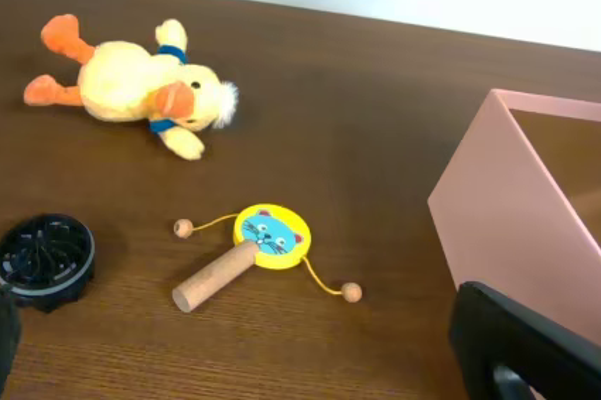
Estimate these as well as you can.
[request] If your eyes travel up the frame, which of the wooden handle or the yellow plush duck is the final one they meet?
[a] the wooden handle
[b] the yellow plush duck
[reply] b
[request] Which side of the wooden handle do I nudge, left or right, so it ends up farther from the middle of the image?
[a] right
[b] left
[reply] a
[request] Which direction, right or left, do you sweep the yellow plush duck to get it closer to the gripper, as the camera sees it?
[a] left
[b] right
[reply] b
